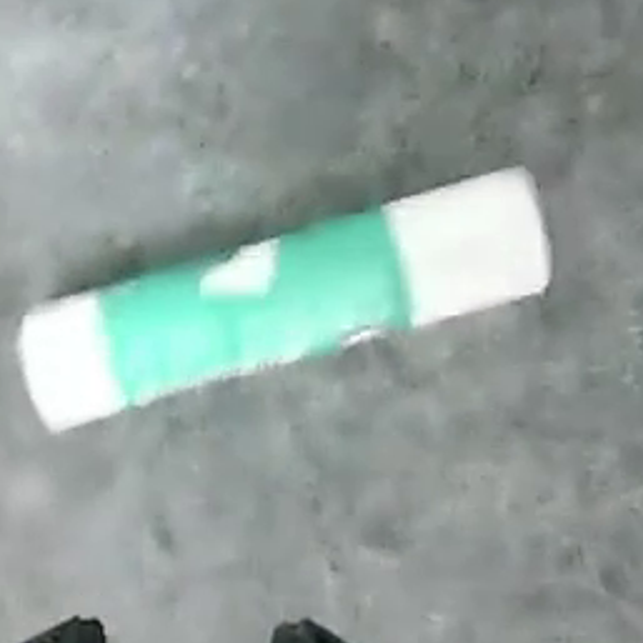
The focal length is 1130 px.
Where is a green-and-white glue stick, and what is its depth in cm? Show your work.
Pixel: (281, 296)
Edge pixels: (25, 375), (544, 224)
Size in the image = √((544 − 25)² + (375 − 224)²) = 541 px
True size ≈ 8.4 cm
Depth = focal length × true size ÷ size in the image = 1130 × 8.4 ÷ 541 = 17.5 cm
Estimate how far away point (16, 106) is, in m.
0.185
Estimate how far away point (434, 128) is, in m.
0.183
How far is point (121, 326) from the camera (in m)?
0.178
